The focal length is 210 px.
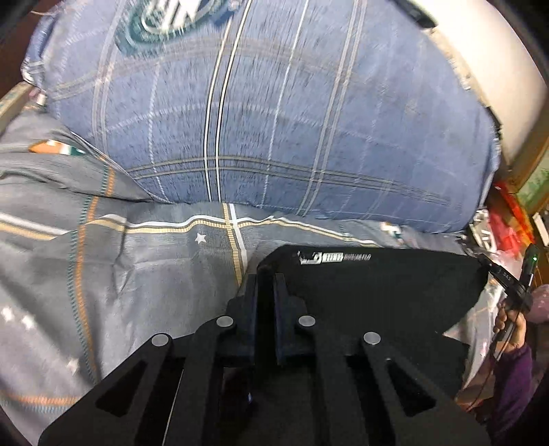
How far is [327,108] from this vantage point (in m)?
0.268

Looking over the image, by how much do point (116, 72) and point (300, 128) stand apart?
11.12 inches

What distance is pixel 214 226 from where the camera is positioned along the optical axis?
30.0 centimetres

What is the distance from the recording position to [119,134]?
217mm

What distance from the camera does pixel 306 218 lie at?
0.395m

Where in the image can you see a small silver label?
(333, 257)

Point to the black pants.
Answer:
[377,295]

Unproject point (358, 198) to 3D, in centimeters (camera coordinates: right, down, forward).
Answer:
(19.2, -5.5, 40.0)

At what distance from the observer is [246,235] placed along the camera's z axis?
0.304m

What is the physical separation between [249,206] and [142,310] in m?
0.241

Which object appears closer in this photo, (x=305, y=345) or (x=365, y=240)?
(x=305, y=345)

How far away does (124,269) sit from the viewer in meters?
0.168

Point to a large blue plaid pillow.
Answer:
(275, 120)

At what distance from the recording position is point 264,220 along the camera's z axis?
1.114 ft

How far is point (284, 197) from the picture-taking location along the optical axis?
1.209ft

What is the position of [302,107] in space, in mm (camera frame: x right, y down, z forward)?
(53, -167, 264)

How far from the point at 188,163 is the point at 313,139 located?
19.1 centimetres

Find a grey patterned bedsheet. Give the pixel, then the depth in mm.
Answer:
(137,268), 185 mm

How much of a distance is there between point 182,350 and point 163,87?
0.288 meters

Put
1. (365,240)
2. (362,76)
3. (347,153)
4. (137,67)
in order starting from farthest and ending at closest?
1. (365,240)
2. (347,153)
3. (362,76)
4. (137,67)

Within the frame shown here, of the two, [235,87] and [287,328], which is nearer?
[287,328]
